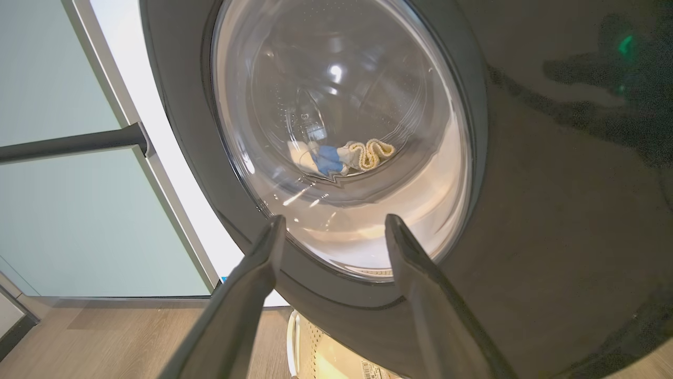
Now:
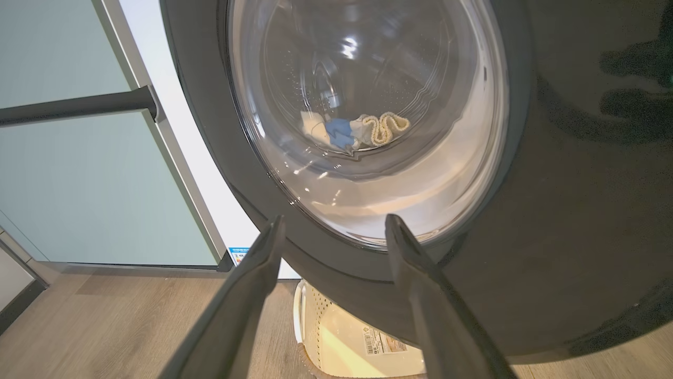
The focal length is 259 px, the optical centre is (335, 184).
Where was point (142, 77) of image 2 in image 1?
[132, 115]
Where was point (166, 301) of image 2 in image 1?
[159, 334]
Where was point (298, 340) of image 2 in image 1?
[293, 373]
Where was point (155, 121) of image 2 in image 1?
[146, 156]
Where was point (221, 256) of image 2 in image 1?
[214, 285]
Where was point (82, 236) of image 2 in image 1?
[73, 270]
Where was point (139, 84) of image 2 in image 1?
[129, 122]
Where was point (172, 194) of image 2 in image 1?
[163, 226]
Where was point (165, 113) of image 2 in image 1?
[155, 148]
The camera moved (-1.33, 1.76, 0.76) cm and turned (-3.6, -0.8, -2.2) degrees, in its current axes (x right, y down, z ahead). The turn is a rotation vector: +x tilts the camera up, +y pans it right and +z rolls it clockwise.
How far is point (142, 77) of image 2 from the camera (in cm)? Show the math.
Same point in image 1: (132, 115)
Lens distortion: too large to triangulate
Depth by eye ~ 36.2 cm
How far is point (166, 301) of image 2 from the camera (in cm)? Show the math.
Same point in image 1: (159, 334)
Lens distortion: small
Without the rotation = (159, 334) rotated by (3.6, 0.8, 2.2) degrees = (165, 305)
Parallax in y = 305 - 301 = 4 px, too small to triangulate
Depth by eye ~ 66.3 cm
